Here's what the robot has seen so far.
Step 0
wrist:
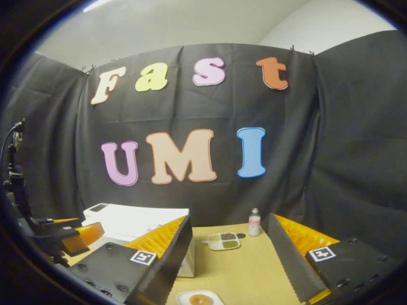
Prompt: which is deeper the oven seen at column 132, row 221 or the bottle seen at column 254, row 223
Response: bottle

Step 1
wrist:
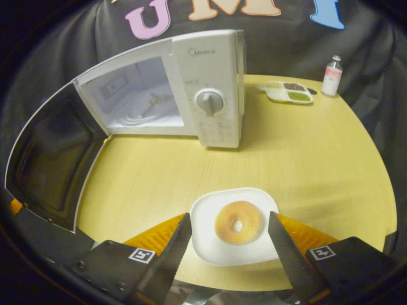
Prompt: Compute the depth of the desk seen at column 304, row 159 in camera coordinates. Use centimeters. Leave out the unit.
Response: 25.2

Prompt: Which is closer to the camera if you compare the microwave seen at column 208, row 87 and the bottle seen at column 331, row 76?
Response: microwave

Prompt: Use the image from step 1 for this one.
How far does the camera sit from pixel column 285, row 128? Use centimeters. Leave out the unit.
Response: 31.6

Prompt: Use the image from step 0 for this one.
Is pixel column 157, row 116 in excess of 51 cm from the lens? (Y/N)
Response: Y

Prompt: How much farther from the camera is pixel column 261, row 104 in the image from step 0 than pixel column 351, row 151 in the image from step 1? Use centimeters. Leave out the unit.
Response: 54.6

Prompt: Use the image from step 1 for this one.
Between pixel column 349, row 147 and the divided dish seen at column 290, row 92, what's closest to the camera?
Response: pixel column 349, row 147

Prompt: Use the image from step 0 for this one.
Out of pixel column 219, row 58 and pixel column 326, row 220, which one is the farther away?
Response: pixel column 219, row 58

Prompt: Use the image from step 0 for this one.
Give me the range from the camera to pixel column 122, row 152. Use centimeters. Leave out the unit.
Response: 82.0

